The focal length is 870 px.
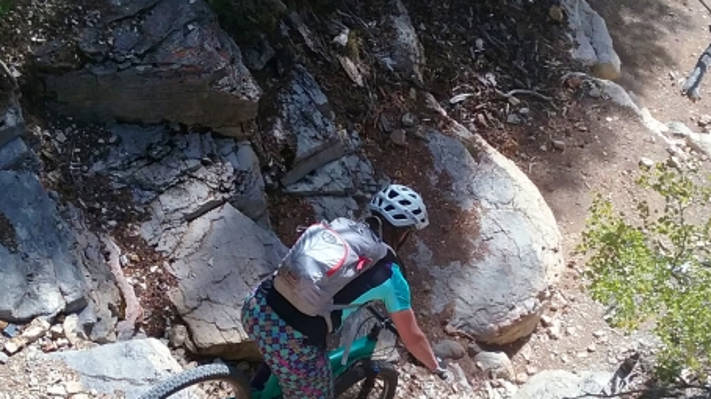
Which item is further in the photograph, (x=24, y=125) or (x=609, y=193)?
(x=609, y=193)

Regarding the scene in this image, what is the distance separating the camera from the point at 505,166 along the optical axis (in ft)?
22.8

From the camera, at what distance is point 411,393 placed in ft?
17.9

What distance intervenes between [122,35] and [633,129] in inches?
188

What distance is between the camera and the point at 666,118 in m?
8.76

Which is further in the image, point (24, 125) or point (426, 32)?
point (426, 32)

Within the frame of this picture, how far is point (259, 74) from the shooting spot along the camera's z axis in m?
6.27

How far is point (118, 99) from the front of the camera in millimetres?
5491

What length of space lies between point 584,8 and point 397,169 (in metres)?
3.76

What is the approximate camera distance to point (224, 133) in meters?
5.77

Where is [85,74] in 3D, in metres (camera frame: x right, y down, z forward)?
(-1.62, -0.75, 5.37)

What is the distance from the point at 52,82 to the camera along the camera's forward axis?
535 centimetres

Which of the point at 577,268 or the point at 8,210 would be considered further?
the point at 577,268

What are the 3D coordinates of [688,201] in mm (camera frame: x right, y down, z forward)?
(1642, 7, 4234)

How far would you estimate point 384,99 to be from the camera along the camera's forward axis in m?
6.99

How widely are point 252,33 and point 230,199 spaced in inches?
53.6

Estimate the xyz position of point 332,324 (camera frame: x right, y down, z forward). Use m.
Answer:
(-0.10, 0.55, 3.81)

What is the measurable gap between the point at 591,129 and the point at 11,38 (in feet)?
16.4

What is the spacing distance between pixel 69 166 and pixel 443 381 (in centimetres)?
269

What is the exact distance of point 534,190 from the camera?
22.8 feet

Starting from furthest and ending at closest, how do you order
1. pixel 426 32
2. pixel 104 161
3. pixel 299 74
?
pixel 426 32
pixel 299 74
pixel 104 161

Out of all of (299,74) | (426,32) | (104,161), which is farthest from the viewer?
(426,32)

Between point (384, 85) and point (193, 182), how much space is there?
83.9 inches
